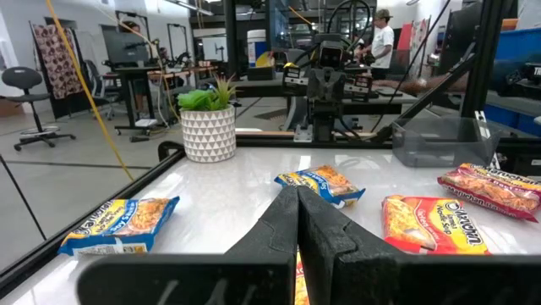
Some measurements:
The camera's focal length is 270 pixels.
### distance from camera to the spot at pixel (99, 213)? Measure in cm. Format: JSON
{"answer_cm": 40.2}

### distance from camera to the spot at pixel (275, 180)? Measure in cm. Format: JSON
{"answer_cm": 52.0}

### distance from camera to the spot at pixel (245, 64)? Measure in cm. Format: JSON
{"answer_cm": 128.2}

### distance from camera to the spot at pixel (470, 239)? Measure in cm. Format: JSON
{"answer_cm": 31.9}

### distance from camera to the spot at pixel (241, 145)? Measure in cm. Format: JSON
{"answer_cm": 78.6}

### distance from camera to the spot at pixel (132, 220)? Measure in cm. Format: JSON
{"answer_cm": 37.7}

